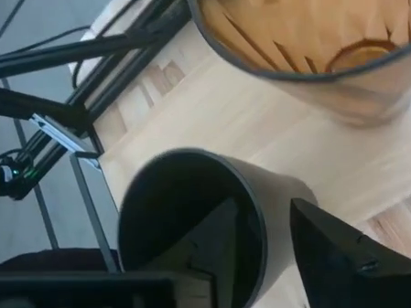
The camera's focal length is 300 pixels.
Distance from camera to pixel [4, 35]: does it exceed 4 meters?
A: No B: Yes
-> A
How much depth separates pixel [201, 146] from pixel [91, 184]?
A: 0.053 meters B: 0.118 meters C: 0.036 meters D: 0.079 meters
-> A
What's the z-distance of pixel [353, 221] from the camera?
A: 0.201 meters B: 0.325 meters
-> A
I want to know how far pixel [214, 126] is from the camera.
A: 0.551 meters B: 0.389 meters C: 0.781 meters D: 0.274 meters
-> D
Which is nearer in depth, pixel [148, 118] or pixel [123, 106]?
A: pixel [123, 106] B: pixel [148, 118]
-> B
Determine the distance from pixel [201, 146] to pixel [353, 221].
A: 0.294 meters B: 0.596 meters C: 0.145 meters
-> C
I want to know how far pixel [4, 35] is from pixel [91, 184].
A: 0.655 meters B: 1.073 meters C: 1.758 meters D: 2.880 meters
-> D
